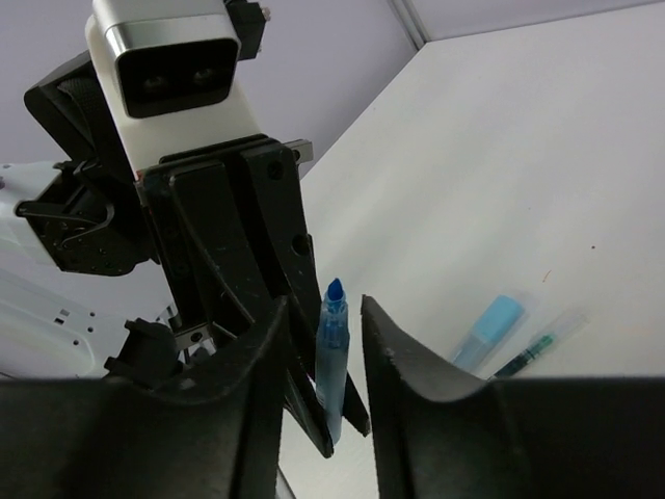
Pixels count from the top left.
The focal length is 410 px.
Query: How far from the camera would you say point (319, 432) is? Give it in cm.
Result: 15.4 centimeters
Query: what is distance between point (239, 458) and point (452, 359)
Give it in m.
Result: 0.327 meters
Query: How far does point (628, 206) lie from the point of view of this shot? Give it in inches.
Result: 14.0 inches
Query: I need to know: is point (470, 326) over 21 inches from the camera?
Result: no
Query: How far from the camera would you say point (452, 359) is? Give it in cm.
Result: 35.7 centimeters
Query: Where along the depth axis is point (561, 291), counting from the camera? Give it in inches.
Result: 13.5 inches
